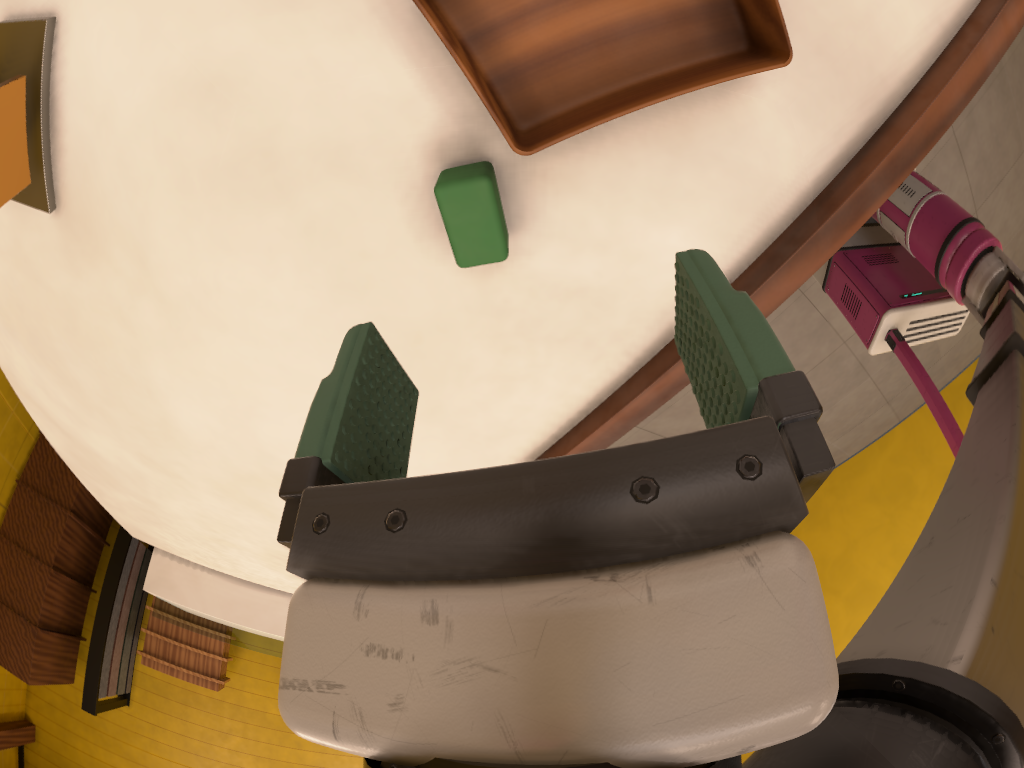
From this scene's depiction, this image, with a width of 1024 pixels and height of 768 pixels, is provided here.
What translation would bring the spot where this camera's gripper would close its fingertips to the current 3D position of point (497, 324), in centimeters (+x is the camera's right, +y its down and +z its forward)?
(-2.0, -3.9, 25.5)

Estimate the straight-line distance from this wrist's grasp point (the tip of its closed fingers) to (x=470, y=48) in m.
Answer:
0.209

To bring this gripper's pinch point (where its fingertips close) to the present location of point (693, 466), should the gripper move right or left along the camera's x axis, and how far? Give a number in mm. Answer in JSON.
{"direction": "right", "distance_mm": 23}

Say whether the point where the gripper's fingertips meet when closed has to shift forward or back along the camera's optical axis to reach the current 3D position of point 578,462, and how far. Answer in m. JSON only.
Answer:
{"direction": "back", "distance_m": 0.063}

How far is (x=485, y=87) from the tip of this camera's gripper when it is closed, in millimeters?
179

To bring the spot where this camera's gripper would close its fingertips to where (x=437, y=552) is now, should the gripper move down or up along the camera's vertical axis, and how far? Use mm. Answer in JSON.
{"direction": "down", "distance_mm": 45}

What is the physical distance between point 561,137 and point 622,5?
11.0 cm

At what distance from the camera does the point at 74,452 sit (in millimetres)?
646

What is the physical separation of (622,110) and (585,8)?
0.082m

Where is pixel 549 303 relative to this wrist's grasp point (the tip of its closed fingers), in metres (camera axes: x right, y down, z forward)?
(0.028, -0.056, 0.236)

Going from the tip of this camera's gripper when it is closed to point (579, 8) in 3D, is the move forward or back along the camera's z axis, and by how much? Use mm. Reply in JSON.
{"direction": "forward", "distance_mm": 46}

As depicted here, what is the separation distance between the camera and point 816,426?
6.3 cm

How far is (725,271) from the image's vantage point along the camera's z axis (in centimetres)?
33.4

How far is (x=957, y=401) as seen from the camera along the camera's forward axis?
1.974 metres

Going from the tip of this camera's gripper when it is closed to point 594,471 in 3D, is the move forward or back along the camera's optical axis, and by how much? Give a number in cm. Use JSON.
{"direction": "back", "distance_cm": 6.5}

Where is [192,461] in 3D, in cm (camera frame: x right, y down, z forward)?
(-61.8, 15.0, 61.2)

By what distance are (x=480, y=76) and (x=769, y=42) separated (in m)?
0.189

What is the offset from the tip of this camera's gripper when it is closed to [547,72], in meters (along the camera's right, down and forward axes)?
(0.017, -0.185, 0.082)

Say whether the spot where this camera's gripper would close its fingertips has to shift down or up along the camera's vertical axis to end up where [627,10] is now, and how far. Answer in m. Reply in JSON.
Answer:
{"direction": "up", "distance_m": 0.218}

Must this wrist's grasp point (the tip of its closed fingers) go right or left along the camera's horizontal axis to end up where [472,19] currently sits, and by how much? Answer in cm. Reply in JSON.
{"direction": "left", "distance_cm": 3.0}
